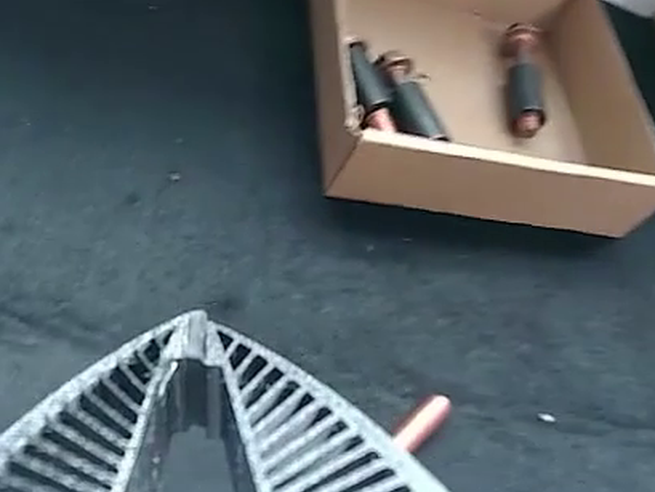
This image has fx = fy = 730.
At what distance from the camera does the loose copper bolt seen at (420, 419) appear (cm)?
24.3
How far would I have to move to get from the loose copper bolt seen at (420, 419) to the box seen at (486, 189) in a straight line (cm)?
10.6
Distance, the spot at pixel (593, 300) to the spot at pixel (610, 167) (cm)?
7.2
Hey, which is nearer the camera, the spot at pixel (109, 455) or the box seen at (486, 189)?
spot at pixel (109, 455)
